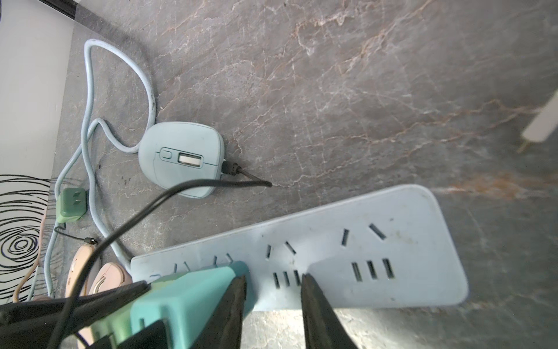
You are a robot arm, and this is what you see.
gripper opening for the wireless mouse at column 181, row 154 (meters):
0.048
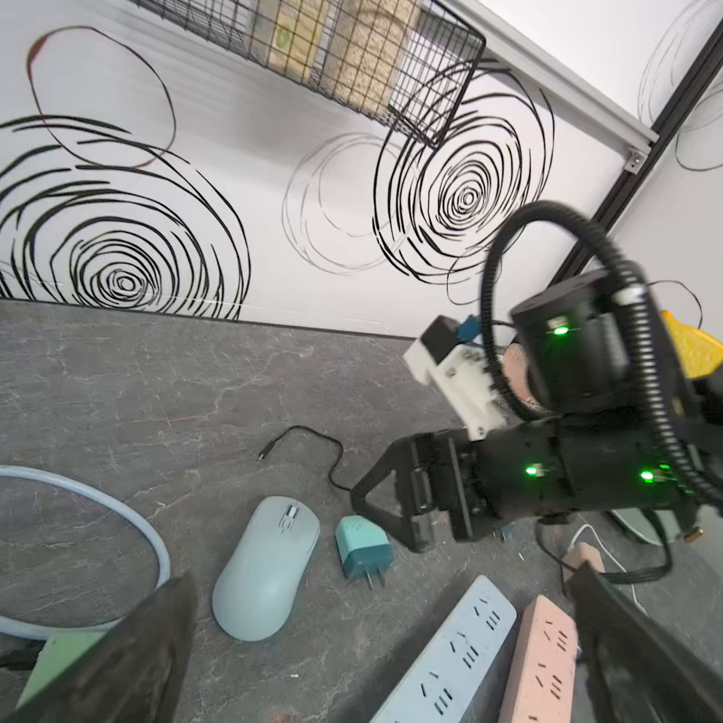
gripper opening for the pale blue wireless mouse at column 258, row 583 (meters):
0.055
